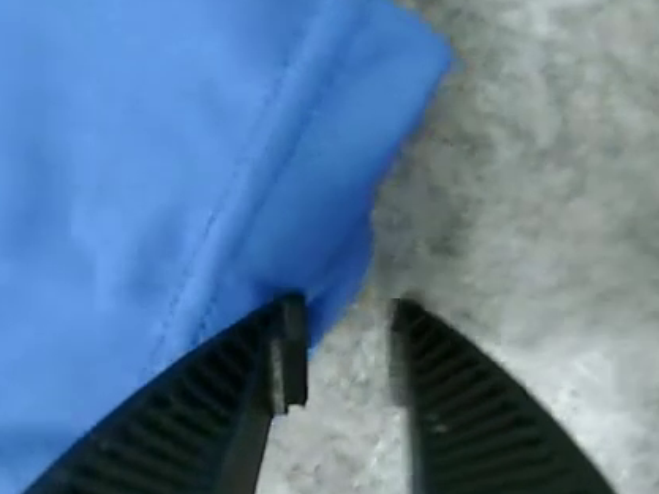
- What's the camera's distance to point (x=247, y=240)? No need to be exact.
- The depth is 13 cm.
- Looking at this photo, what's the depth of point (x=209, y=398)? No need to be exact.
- 11 cm.
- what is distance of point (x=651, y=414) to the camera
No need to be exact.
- Roughly 14 cm from the viewpoint.
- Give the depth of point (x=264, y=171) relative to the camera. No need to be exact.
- 12 cm.
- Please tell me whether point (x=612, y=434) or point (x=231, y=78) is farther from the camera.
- Looks like point (x=612, y=434).
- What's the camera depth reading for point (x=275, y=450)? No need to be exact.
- About 15 cm.
